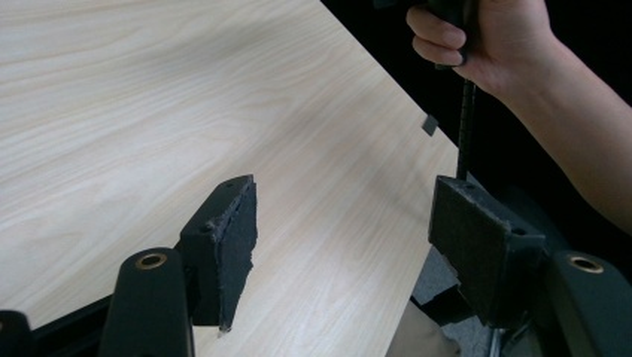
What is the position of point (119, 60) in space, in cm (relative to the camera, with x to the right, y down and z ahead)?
(-17.0, -10.3, 28.0)

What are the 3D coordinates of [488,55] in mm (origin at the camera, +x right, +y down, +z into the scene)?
(134, -95, 248)

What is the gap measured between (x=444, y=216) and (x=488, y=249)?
2.0 centimetres

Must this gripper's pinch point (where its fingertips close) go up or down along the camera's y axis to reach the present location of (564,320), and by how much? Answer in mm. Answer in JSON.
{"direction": "down", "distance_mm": 18}

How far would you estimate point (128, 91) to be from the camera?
0.270 m

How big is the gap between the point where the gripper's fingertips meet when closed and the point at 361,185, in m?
0.251

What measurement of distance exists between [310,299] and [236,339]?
0.223 ft

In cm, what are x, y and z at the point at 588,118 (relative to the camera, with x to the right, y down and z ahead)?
(21.4, -4.7, 25.1)

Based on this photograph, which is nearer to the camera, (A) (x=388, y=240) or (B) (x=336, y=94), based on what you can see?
(A) (x=388, y=240)

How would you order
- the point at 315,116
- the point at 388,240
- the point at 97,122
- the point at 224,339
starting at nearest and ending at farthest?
the point at 224,339 < the point at 97,122 < the point at 388,240 < the point at 315,116

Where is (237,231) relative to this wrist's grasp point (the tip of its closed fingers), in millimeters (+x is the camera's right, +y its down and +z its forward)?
(-30, 7, -31)

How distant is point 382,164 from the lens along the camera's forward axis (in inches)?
15.58

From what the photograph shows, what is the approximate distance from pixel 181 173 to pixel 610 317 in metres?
0.262

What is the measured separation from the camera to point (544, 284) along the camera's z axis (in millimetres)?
65

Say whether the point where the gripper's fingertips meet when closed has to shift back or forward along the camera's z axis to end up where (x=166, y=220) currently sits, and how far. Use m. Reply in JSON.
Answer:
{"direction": "forward", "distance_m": 0.125}

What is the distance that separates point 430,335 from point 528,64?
1.161 ft

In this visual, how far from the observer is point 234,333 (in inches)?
8.90

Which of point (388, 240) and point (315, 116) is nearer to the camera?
point (388, 240)

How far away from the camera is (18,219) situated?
0.639ft

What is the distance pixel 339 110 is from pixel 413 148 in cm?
12.3

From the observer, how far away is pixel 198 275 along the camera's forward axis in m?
0.069

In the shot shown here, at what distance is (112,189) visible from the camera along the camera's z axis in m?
0.229

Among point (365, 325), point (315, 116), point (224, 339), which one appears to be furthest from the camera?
point (315, 116)

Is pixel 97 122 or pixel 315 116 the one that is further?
pixel 315 116

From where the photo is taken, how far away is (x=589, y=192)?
29.2cm

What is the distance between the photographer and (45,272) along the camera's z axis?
190mm

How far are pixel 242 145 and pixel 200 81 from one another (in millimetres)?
78
